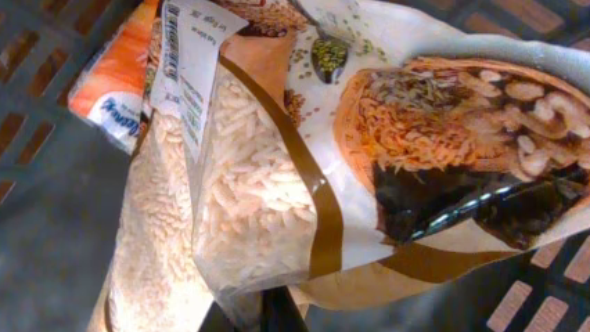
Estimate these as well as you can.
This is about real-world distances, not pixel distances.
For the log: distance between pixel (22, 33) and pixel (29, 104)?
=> 0.040 metres
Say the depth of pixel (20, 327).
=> 0.238 metres
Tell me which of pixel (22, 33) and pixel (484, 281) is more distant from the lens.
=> pixel (484, 281)
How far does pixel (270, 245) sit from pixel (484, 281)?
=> 0.187 metres
